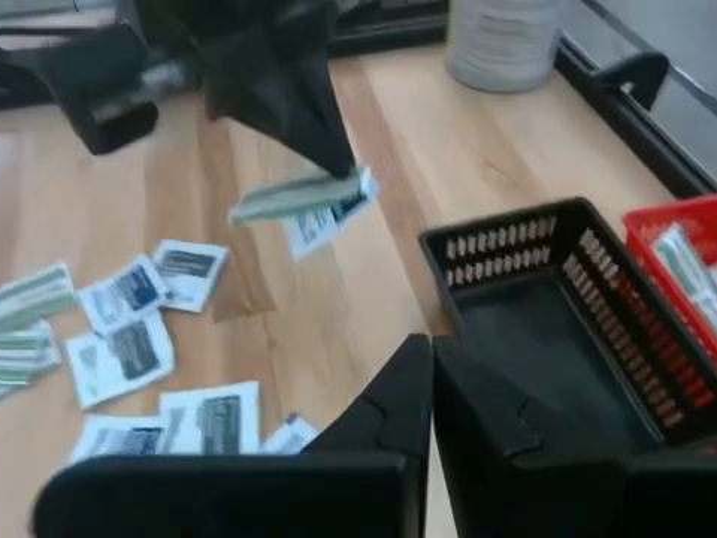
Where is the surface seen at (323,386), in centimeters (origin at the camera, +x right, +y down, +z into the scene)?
(-2.0, 6.9, 28.7)

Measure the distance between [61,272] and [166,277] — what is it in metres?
0.073

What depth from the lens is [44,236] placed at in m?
0.368

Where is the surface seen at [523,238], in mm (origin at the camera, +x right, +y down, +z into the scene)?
(105, -19, 303)

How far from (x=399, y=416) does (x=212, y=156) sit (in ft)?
1.276

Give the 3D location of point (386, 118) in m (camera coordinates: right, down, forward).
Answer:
(0.026, -0.137, 0.441)

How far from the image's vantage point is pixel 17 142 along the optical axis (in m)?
0.437

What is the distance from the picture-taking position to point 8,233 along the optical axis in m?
0.370

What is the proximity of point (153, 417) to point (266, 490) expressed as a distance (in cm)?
27.4

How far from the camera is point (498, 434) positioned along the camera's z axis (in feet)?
0.205

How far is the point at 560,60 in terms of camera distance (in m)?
0.470

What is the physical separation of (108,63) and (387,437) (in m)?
0.210

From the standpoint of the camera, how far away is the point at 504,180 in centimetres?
38.7

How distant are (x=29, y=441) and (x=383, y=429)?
28.9 centimetres

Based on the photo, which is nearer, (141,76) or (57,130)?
(141,76)

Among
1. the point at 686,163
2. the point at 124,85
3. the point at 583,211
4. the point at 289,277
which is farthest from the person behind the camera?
the point at 686,163

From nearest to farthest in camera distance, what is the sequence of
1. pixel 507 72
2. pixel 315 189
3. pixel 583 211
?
pixel 315 189 → pixel 583 211 → pixel 507 72

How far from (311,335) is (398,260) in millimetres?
82

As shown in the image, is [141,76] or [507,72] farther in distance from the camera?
[507,72]

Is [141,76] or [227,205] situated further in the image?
[227,205]

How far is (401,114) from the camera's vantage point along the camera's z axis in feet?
1.456

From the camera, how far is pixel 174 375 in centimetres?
29.5

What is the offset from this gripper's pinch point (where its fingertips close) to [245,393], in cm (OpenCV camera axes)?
(-8.1, 5.4, 17.7)

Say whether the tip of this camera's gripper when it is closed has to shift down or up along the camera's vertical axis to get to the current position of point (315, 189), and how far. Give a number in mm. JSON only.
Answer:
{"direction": "up", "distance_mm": 61}

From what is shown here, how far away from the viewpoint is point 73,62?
0.658ft

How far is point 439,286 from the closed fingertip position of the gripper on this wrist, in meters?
0.156

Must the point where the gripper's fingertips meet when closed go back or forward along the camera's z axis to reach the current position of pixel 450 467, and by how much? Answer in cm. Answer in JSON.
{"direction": "back", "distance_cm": 2.3}
